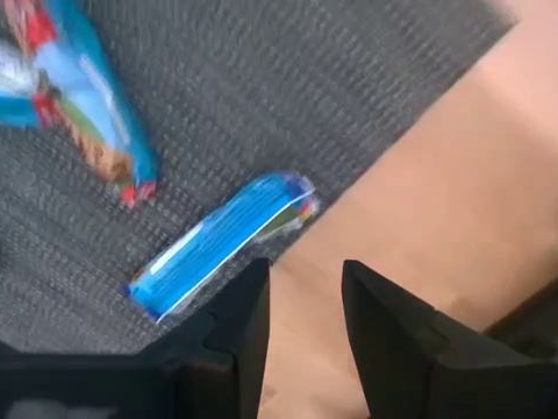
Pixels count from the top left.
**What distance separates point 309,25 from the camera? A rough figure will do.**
7 in

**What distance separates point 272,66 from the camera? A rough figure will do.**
8 in

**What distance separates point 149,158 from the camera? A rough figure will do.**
8 in

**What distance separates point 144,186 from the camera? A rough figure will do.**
8 in

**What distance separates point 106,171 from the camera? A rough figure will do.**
8 in

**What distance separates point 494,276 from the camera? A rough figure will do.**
9 in

